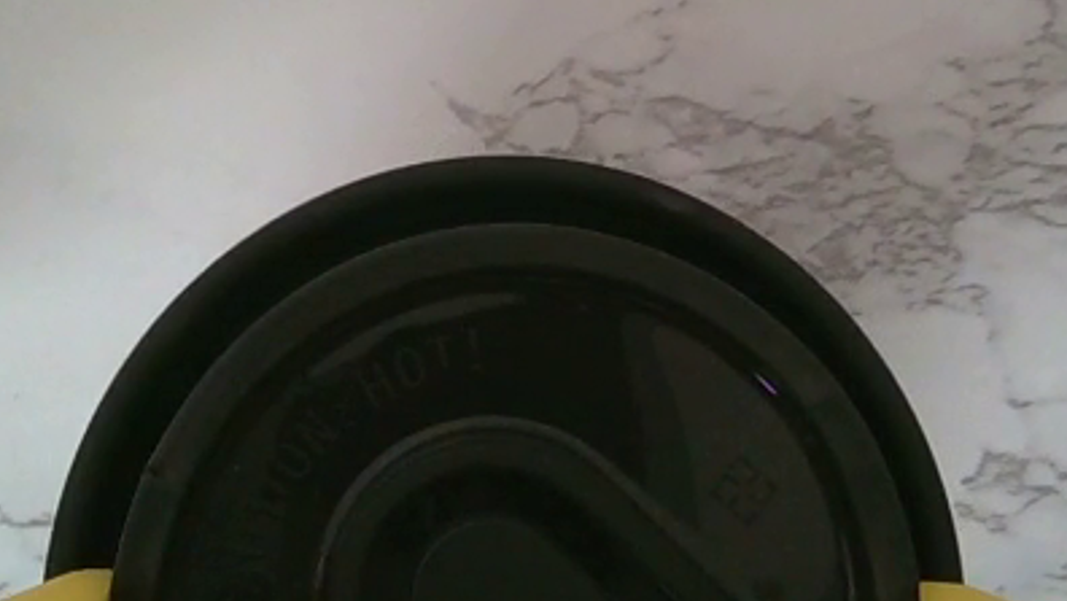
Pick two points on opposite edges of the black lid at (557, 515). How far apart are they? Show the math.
Actual size ≈ 8.2 cm
Edge pixels: (60, 519), (946, 513)
Size in pixels = √((946 - 60)² + (519 - 513)²) = 886 px
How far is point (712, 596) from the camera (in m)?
0.087
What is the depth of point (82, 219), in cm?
21.1
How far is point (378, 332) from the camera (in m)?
0.093
